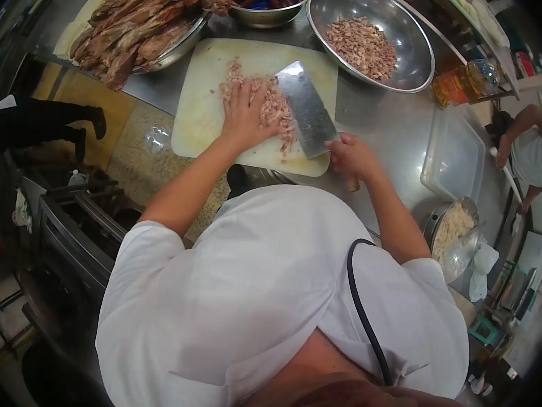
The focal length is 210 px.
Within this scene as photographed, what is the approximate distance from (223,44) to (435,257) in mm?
940

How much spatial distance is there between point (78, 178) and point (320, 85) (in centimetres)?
140.4

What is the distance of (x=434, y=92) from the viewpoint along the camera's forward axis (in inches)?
19.14

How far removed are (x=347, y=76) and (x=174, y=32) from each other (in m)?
0.465

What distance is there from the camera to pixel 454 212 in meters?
0.480

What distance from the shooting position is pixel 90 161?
1.257 m

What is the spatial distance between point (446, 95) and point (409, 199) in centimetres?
39.4

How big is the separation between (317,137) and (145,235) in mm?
405

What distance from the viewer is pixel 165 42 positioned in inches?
12.19

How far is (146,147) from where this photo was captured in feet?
4.278

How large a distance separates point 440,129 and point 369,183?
0.429m

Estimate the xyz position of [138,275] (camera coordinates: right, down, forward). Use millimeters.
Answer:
(-147, 82, 189)

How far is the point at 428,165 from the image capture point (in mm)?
517

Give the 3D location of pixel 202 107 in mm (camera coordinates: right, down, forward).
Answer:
(-165, -235, 453)

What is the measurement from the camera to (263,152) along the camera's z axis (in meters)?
0.476

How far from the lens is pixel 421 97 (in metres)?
0.493

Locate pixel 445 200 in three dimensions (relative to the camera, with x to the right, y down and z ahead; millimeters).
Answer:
(607, -4, 534)

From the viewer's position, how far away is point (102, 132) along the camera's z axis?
4.090 ft
